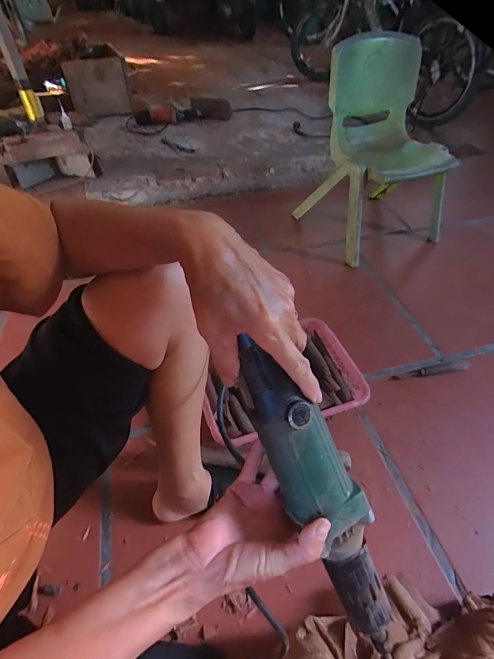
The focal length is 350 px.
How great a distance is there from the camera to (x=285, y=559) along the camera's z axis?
11.05 inches

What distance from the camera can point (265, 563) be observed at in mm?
282

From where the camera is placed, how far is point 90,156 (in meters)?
1.211

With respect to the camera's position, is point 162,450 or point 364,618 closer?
point 364,618

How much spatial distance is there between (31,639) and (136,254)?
11.95 inches

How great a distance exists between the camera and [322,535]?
278 millimetres

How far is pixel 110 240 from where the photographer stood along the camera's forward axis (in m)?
0.302

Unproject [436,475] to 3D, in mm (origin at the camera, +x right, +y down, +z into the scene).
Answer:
(357, 275, 654)

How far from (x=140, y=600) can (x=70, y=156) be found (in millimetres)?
1388

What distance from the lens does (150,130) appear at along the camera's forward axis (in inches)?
69.33

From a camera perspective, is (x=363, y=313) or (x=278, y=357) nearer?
(x=278, y=357)

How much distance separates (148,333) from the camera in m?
0.355

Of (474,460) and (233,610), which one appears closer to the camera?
(233,610)

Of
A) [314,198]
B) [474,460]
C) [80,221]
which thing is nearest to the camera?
[80,221]

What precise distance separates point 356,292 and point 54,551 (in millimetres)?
910

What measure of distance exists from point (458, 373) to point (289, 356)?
0.711 metres

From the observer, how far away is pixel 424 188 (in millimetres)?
1254

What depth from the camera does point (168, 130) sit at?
1.684 meters

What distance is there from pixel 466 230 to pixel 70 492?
1.347 metres

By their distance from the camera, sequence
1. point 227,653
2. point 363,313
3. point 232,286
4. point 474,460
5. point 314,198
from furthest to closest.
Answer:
point 314,198
point 363,313
point 474,460
point 227,653
point 232,286

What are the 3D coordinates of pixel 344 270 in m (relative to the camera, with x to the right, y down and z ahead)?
(0.299, -0.180, 1.065)

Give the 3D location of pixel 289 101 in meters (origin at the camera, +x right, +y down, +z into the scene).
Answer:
(0.244, -1.322, 2.013)

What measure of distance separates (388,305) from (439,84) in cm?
178.7
